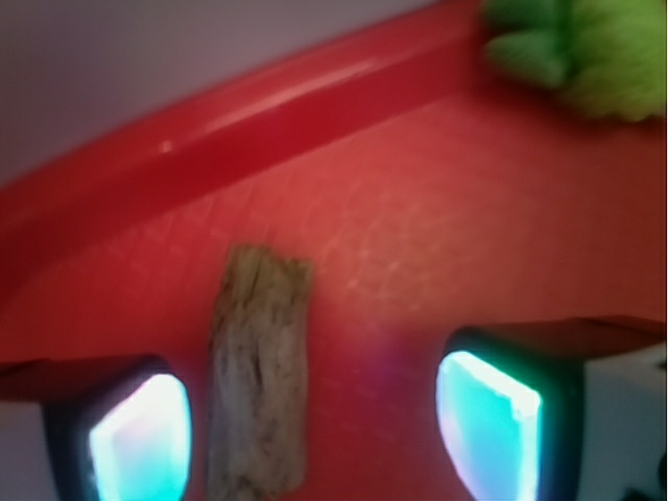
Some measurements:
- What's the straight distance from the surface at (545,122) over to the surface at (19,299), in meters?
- That's roughly 0.158 m.
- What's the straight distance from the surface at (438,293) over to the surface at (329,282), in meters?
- That's roughly 0.029 m.
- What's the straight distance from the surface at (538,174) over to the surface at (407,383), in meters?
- That's roughly 0.069 m.
